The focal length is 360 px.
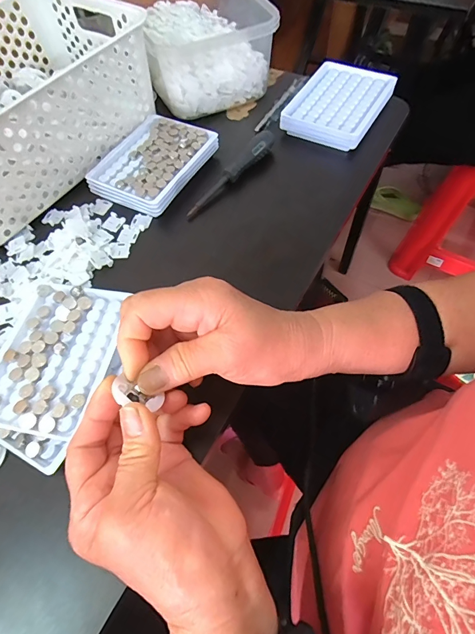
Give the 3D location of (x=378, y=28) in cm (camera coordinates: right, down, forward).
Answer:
(27.0, -55.2, 69.5)

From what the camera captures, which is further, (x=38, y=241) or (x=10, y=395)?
(x=38, y=241)

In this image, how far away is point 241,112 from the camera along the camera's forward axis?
481 mm

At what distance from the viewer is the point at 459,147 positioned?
831 mm

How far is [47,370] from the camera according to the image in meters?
0.295

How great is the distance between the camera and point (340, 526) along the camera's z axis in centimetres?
26.9

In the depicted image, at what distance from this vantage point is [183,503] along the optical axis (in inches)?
7.70

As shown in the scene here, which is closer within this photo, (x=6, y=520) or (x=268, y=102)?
(x=6, y=520)

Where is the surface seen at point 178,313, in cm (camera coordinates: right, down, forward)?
(-3.5, -0.2, 21.7)

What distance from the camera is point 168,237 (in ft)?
1.271

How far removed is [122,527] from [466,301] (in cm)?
28.4

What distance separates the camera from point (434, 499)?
21.5 cm

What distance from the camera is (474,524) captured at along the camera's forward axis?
0.190 m

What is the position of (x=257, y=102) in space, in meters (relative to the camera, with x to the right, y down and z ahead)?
(0.028, -0.295, 0.500)

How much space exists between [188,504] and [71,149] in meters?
0.381

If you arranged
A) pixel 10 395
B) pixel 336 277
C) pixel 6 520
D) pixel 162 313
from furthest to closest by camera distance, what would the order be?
pixel 336 277 > pixel 10 395 > pixel 6 520 > pixel 162 313

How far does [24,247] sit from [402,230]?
1.319 metres

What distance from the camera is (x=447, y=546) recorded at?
193mm

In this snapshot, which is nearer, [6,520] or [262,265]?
[6,520]

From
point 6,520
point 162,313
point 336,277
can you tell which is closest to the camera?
point 162,313

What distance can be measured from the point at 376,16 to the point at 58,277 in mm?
739

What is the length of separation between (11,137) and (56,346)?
199mm

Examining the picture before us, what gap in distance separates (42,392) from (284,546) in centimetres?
32.7
